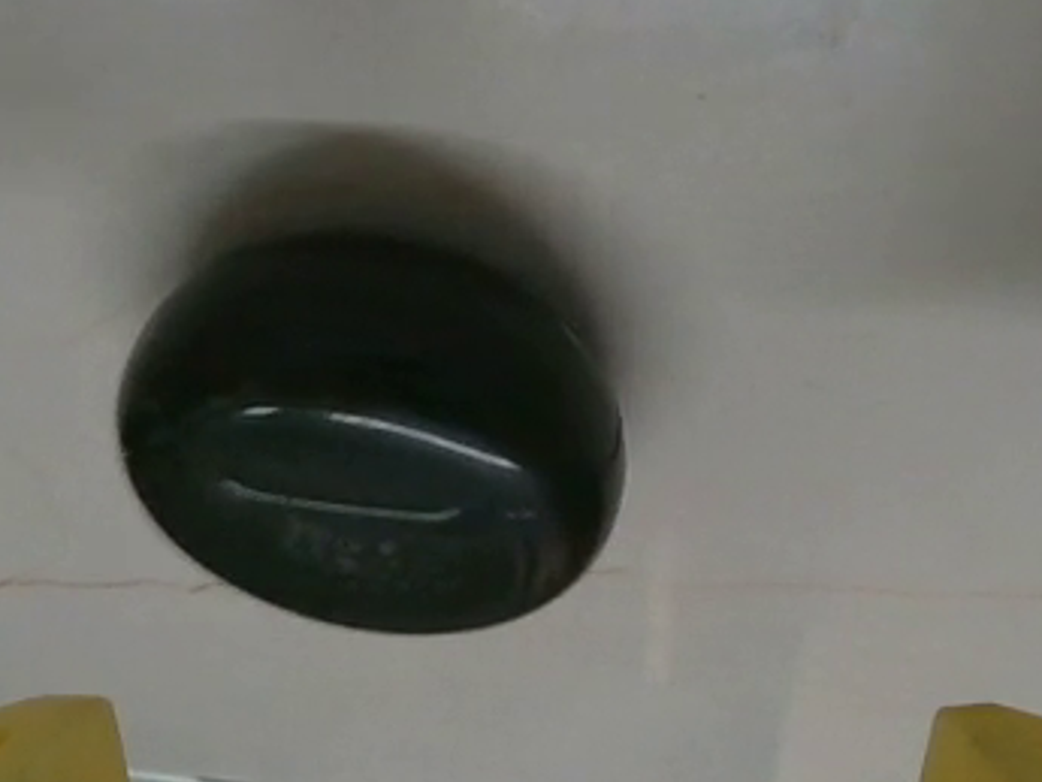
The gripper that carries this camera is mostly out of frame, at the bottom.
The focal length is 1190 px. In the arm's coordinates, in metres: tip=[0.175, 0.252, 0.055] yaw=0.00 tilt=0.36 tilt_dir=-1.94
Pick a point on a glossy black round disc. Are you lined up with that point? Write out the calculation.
Glossy black round disc: at (369, 430)
Going straight down, the gripper lands at: (557, 525)
Gap right in the picture ≈ -0.016 m
Gap up in the picture ≈ 0.011 m
Picture right, in the arm's axes = (cos(yaw), sin(yaw)) = (cos(0.00), sin(0.00)) = (1.000, 0.000)
Picture up, in the arm's axes = (-sin(yaw), cos(yaw)) = (0.000, 1.000)
Move = gap right * picture right + gap up * picture up = -0.016 * (1.000, 0.000) + 0.011 * (0.000, 1.000) = (-0.016, 0.011) m
Goal = tip + move = (0.175, 0.252) + (-0.016, 0.011) = (0.159, 0.263) m
Distance to move = sqrt((-0.016)^2 + 0.011^2) = 0.019 m
Lined up (within 0.02 m)? 0.019 < 0.02, so yes
